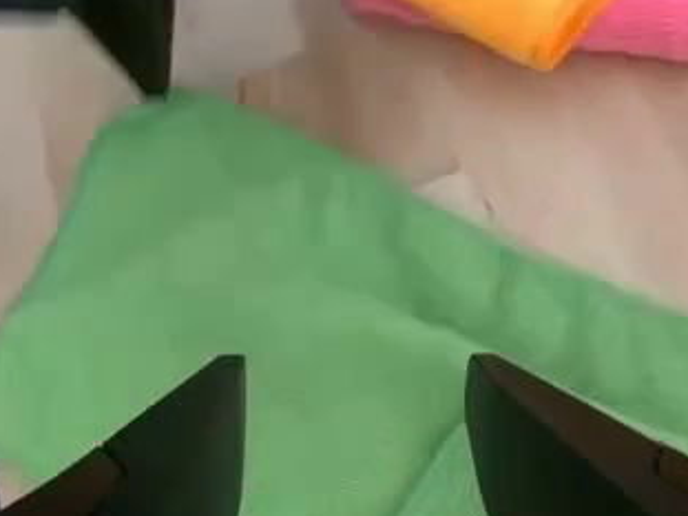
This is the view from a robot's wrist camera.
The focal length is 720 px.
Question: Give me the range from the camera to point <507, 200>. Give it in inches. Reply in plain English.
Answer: Point <507, 200> is at a depth of 11.5 inches.

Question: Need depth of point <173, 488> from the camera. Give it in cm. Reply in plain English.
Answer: Looking through the camera, point <173, 488> is about 6.4 centimetres away.

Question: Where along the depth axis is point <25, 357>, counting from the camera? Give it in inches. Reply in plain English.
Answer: The camera is separated from point <25, 357> by 12.8 inches.

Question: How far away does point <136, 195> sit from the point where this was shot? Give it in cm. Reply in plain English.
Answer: Point <136, 195> is at a depth of 32.9 centimetres.

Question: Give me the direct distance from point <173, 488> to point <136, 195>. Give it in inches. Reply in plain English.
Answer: Point <136, 195> lies at a distance from point <173, 488> of about 11.1 inches.

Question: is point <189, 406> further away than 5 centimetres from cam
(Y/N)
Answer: Y

